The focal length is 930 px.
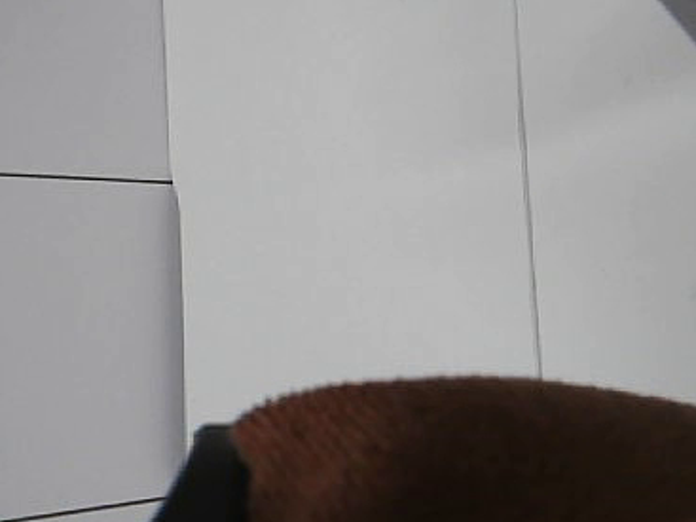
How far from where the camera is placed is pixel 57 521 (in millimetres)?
990

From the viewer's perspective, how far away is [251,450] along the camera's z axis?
0.345ft

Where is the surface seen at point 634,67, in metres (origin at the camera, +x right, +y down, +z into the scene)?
(0.184, -0.126, 0.632)

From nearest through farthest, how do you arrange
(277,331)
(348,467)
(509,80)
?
(348,467)
(509,80)
(277,331)

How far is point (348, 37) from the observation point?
853 mm

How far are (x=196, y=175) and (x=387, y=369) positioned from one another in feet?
1.28

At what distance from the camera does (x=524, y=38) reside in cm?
70.2

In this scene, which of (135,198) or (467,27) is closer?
(467,27)

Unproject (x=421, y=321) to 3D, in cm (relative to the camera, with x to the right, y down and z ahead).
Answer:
(6.0, 5.0, 78.2)

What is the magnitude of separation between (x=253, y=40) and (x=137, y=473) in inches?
19.58

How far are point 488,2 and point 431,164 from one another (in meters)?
0.13

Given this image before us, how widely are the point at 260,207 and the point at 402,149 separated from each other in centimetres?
22.2

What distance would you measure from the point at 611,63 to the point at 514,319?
0.19m

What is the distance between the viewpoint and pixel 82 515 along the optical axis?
3.300 feet

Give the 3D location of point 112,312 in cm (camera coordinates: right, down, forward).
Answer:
(-26.8, 5.9, 104.8)

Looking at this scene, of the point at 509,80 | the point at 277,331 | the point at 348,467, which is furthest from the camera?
the point at 277,331

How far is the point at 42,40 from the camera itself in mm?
1032

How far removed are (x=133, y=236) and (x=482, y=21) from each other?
0.52 m

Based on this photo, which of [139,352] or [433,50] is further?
[139,352]

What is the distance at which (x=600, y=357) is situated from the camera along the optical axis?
0.67 m

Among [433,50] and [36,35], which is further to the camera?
[36,35]

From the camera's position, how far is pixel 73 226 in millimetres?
1032

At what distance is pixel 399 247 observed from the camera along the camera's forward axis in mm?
801
